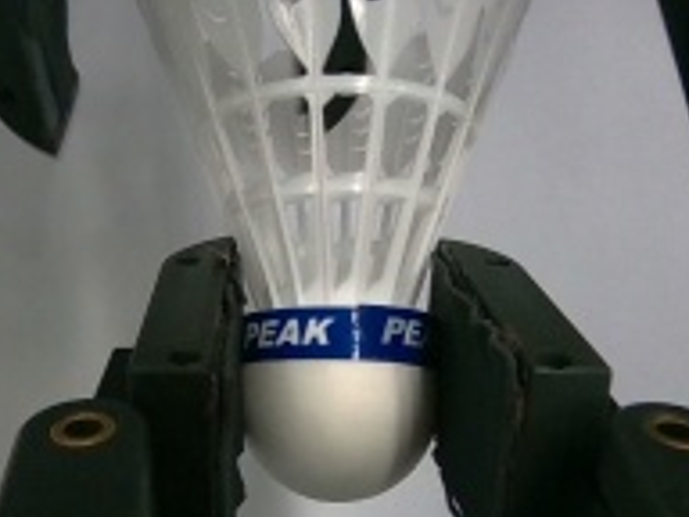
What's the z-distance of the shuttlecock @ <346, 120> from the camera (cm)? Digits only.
8.2
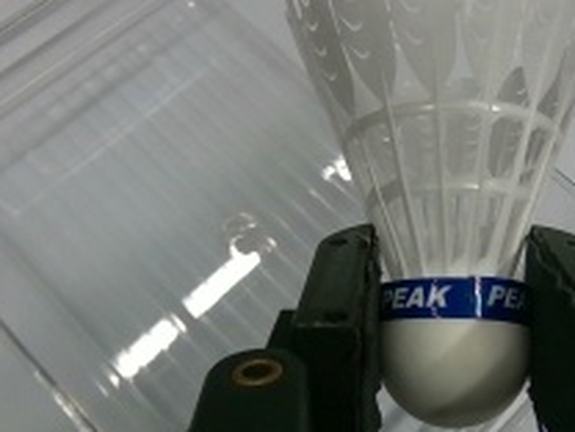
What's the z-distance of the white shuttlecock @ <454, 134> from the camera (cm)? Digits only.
8.6
